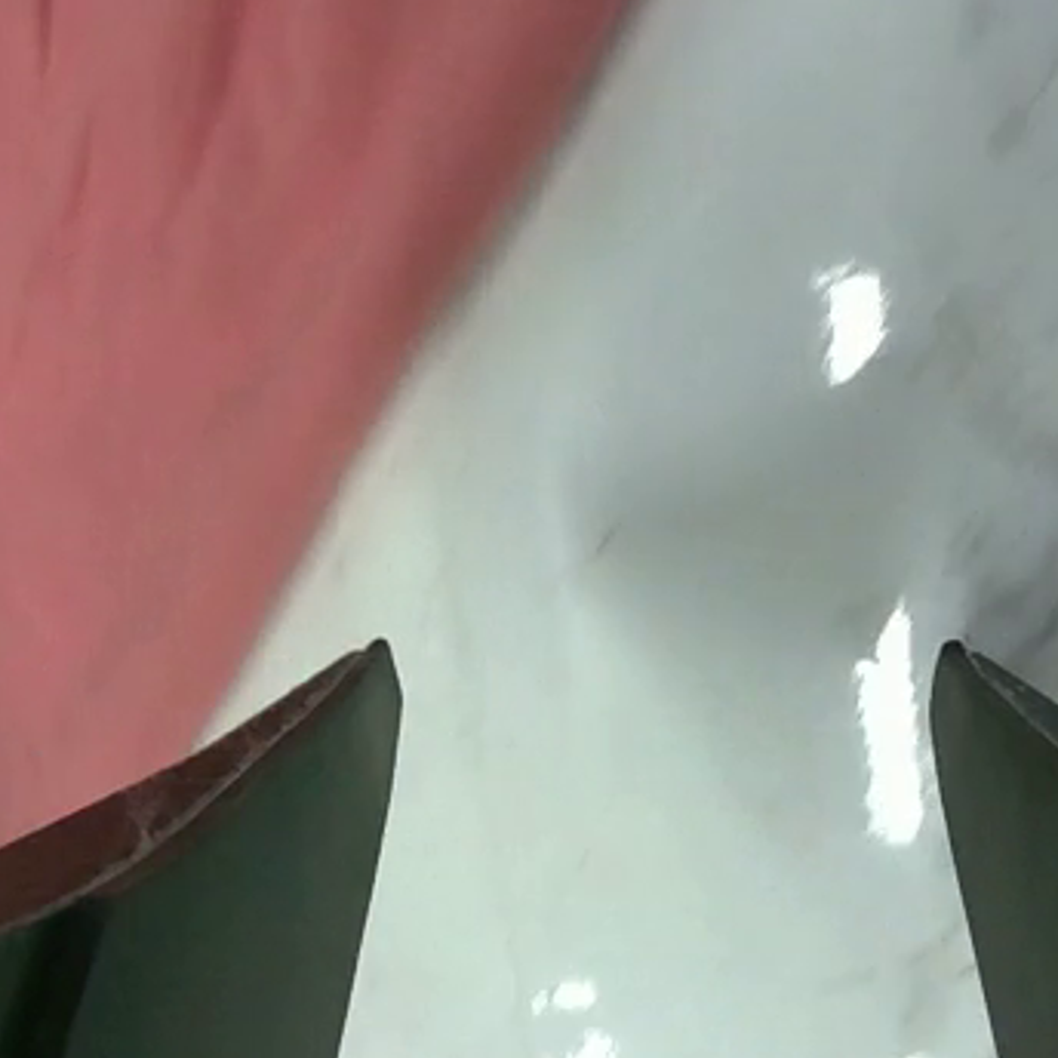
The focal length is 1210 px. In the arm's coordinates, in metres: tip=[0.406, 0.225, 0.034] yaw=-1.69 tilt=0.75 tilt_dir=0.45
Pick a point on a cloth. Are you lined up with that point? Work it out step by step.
Cloth: at (133, 93)
Where the gripper would land, going straight down: (729, 629)
Error right in the picture: about -0.103 m
Error up in the picture: about 0.074 m
Picture right, in the arm's axes = (cos(yaw), sin(yaw)) = (cos(-1.69), sin(-1.69)) = (-0.119, -0.993)
Picture up, in the arm's axes = (-sin(yaw), cos(yaw)) = (0.993, -0.119)
Move = error right * picture right + error up * picture up = -0.103 * (-0.119, -0.993) + 0.074 * (0.993, -0.119) = (0.086, 0.093) m
Target = tip + move = (0.406, 0.225) + (0.086, 0.093) = (0.492, 0.318) m
Distance to move = sqrt(0.086^2 + 0.093^2) = 0.127 m
Lined up (within 0.02 m)? 0.127 >= 0.02, so no
